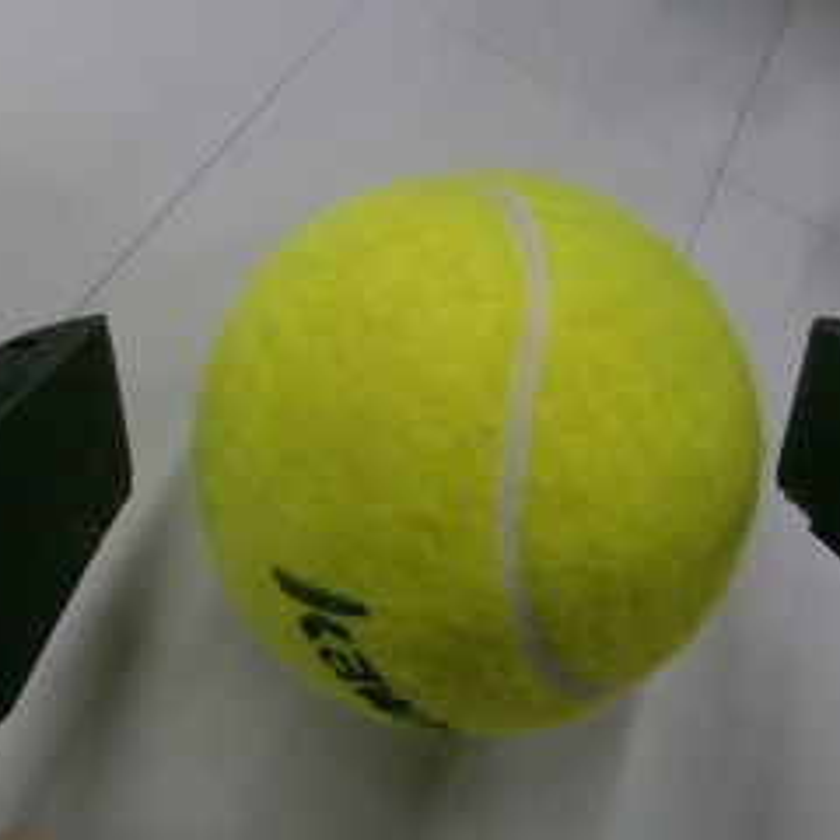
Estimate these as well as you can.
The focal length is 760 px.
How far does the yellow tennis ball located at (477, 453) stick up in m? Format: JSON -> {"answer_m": 0.064}
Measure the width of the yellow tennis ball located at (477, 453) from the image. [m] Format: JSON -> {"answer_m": 0.057}
